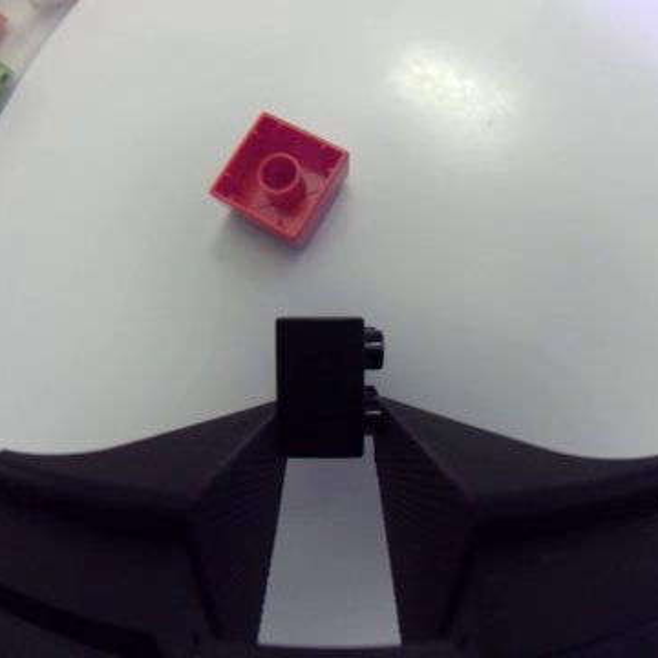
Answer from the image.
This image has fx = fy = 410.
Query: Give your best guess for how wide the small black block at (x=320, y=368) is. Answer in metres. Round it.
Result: 0.02 m or so.
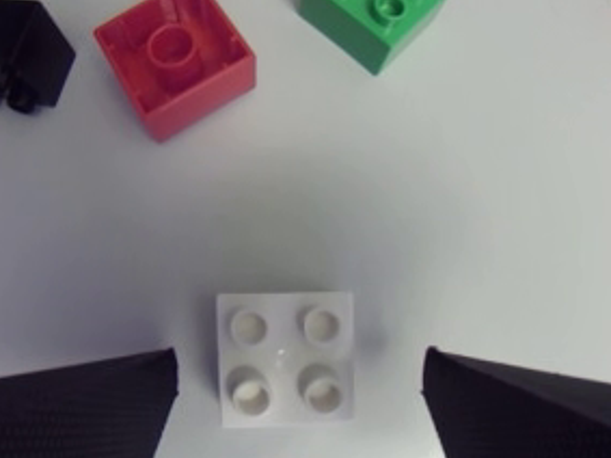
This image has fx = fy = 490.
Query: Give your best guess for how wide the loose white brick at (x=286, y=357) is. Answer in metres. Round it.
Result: 0.03 m or so.
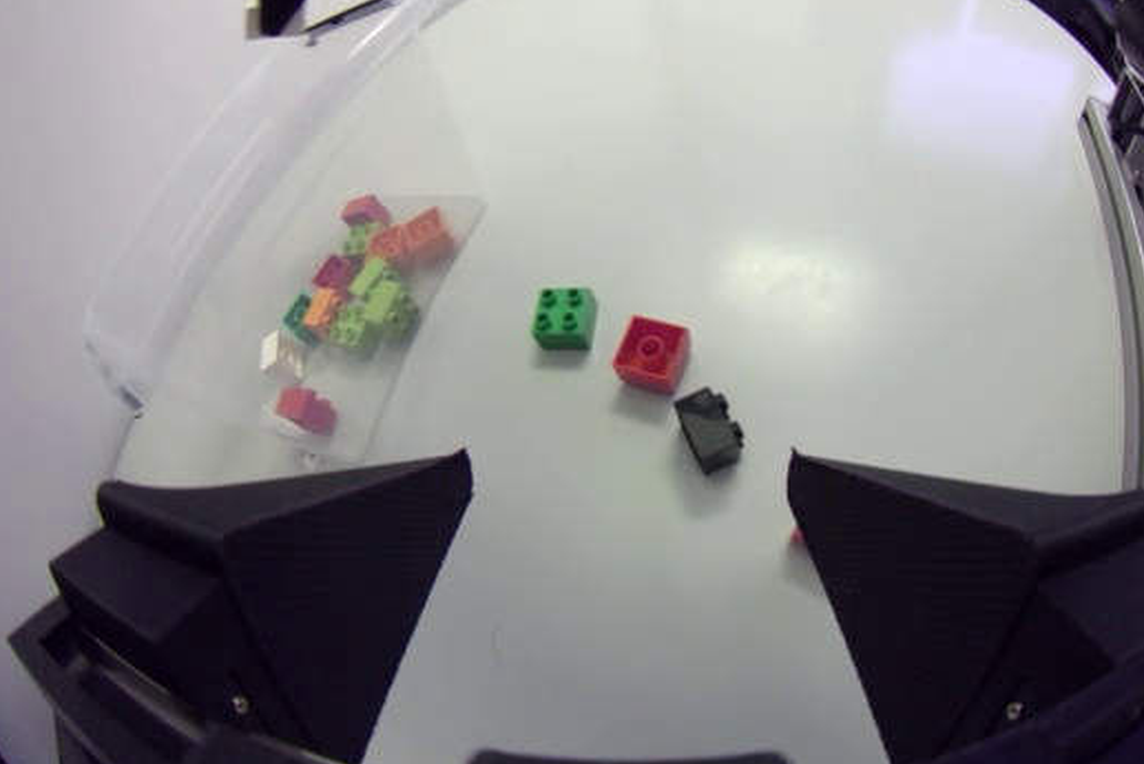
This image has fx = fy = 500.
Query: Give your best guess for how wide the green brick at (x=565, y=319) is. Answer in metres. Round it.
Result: 0.04 m or so.
